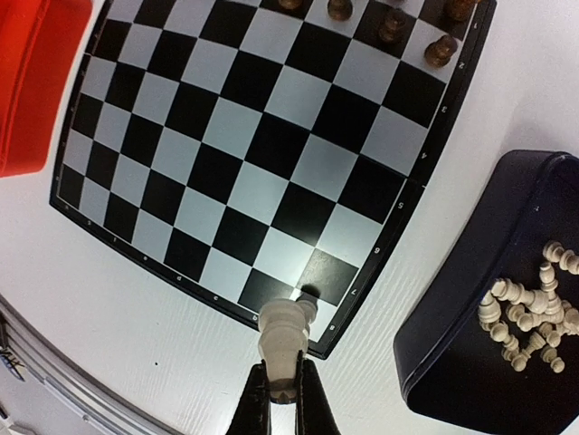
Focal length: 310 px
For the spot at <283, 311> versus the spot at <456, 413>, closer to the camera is the spot at <283, 311>.
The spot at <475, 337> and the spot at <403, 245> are 10 centimeters apart.
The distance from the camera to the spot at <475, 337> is 20 centimeters.
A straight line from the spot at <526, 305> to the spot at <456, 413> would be 9 centimeters long.
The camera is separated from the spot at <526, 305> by 18 centimeters.
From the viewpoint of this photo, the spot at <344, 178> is 18 centimeters away.
